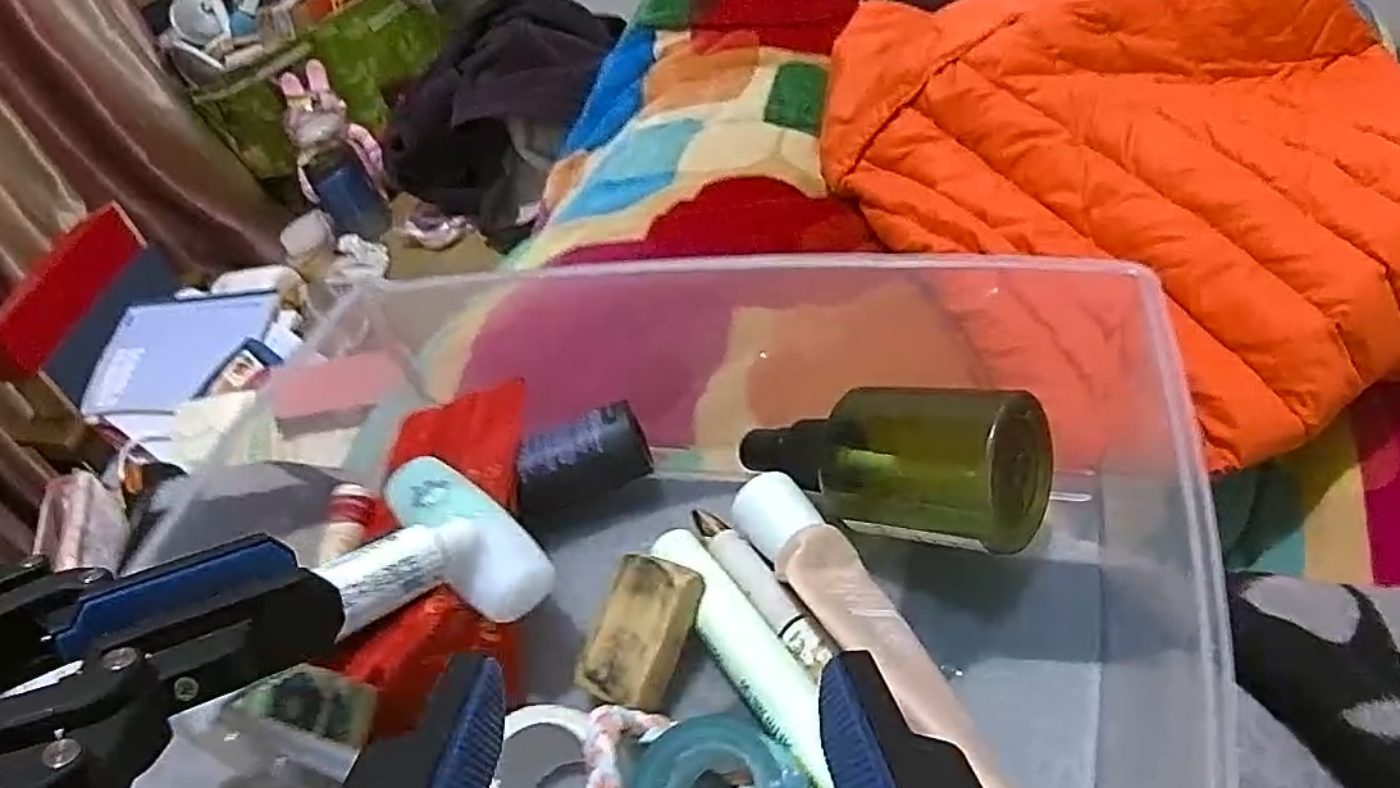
[request] For a 6 centimetres opening, is the green dropper bottle narrow enough? (yes/no)
[reply] Yes.
[request] Who's closer to the camera, the mint tube or the orange puffer jacket?
[reply] The mint tube.
[request] Guess how far the green dropper bottle is from the lens.
[reply] 18.3 centimetres.
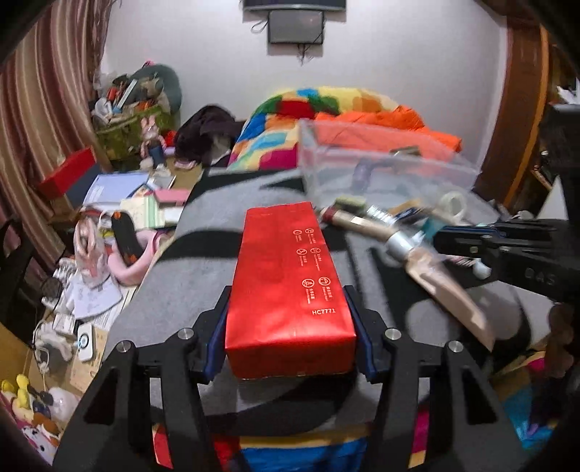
[request] For a 9.3 centimetres opening, is the red box narrow enough? (yes/no)
[reply] Yes.
[request] Guess how far the red box is from the lens.
[reply] 11.2 centimetres.
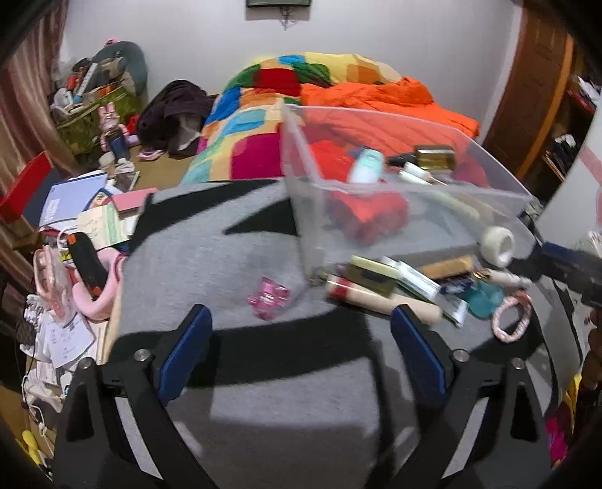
[request] For a 3 centimetres opening, is the pink clip narrow enough? (yes/no)
[reply] Yes.
[request] Guess how far the patchwork quilt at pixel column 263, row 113 is from the lens.
[reply] 54.0 centimetres.
